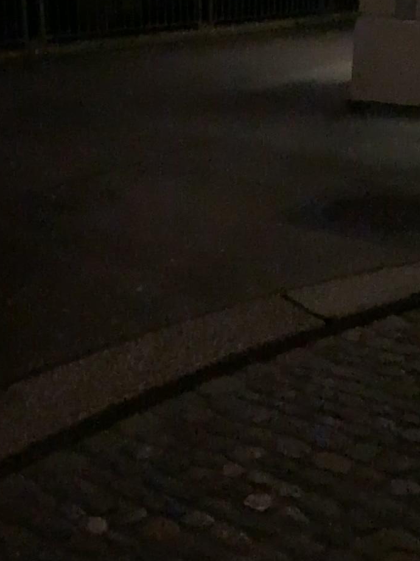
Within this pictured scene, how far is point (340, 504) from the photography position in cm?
239

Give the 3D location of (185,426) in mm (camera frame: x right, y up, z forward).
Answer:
(-73, -425, 2825)

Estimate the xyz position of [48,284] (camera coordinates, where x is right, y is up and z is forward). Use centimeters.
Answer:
(-60, -2, 370)

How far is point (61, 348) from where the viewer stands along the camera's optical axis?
3.22 m

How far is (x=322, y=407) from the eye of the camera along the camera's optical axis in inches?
114

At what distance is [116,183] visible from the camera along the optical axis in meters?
4.91

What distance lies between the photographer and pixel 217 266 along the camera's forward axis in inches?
155

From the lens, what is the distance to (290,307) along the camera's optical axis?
3583 mm

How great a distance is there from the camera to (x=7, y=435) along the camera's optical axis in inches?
107

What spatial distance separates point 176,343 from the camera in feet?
10.8

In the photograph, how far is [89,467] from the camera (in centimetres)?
262
